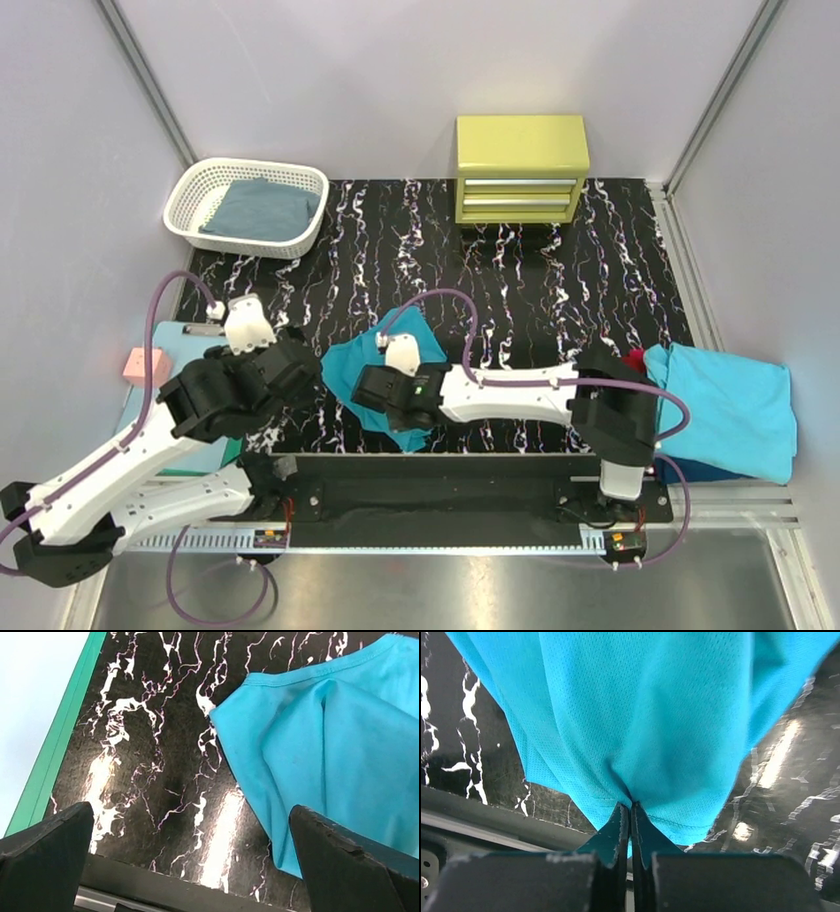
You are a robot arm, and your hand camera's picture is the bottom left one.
| measured fingertip distance to the t-shirt at (345, 755) (inches) | 8.0 |
